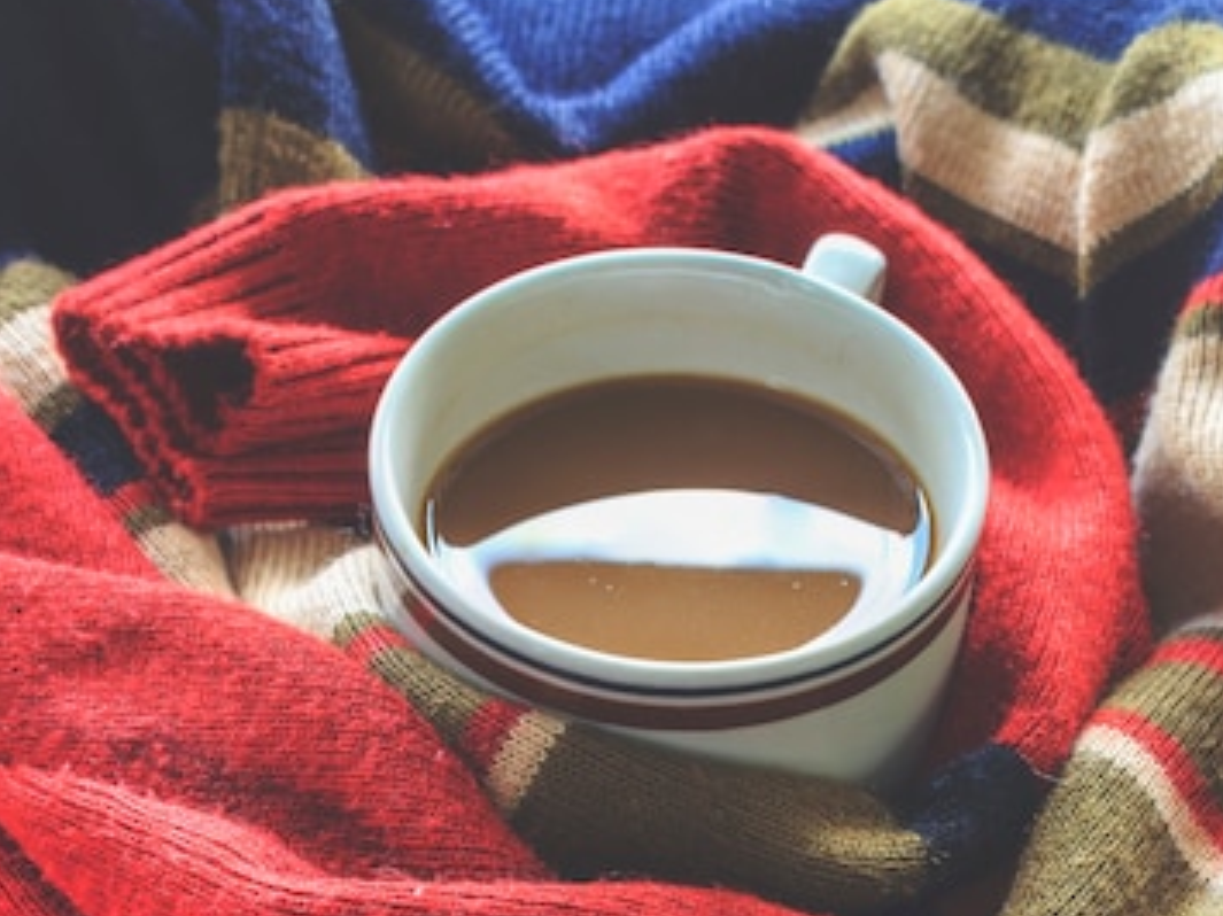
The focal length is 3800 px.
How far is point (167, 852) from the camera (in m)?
0.483
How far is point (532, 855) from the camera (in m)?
0.501
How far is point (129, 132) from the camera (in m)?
0.582
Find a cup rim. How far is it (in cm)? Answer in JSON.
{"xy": [645, 666], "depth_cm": 48.3}
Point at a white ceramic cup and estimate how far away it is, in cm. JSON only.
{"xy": [707, 339], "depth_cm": 52.8}
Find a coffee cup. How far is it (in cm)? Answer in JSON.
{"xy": [687, 504], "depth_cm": 51.1}
